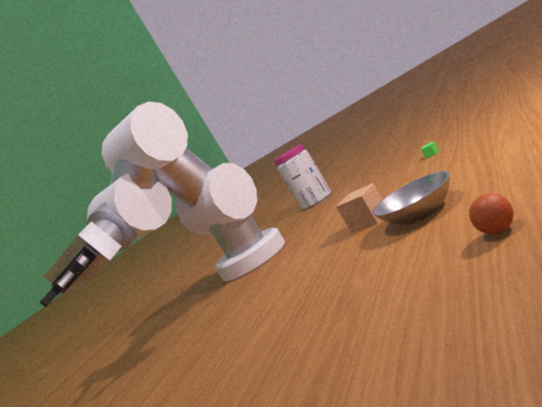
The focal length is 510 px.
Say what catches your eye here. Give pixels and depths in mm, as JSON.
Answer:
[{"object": "ball", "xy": [491, 214], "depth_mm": 475}, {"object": "cube", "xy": [360, 208], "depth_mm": 759}, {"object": "jar", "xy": [302, 177], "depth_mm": 1157}, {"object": "bowl", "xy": [412, 195], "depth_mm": 723}]

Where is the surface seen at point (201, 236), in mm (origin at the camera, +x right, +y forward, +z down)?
(-261, 1899, 125)

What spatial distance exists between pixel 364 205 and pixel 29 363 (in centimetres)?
114.9

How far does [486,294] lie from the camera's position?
404 mm

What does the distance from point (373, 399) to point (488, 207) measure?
0.222 m

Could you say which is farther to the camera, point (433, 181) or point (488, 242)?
point (433, 181)

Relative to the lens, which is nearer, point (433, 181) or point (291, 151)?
point (433, 181)

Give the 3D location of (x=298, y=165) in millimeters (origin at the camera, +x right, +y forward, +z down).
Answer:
(62, 1153, -85)

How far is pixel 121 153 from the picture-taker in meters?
0.867

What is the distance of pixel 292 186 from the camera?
1.173 meters

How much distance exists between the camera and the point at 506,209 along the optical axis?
0.475 metres

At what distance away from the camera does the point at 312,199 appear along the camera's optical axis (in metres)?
1.164

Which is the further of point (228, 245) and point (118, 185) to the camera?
point (228, 245)

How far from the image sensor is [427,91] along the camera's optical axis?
6.902 ft

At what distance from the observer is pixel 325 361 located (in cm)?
45.3

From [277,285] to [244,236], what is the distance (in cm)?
20.8

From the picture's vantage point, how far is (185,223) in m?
0.976

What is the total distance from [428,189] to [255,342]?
321 mm
